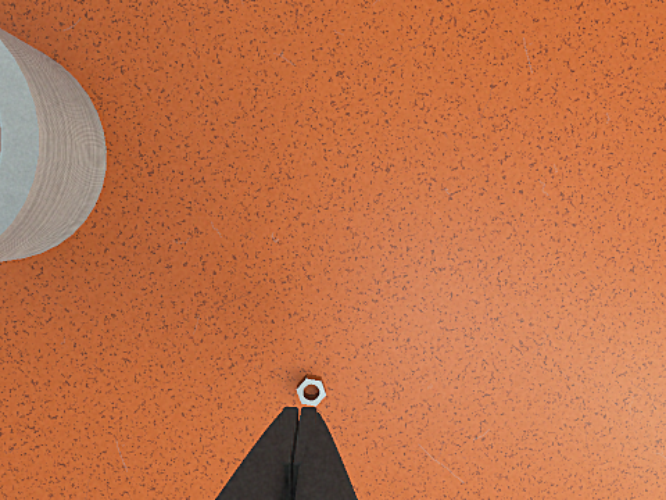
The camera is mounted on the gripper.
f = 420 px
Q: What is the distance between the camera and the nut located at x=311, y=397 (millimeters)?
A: 211 mm
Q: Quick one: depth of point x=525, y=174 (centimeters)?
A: 20.8 cm
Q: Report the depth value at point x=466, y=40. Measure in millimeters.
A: 202 mm
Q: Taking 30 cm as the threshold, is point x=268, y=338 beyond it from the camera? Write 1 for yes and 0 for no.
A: 0
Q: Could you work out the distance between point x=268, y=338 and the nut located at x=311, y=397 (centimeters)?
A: 3.7 cm
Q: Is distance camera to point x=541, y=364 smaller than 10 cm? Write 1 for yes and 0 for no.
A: 0
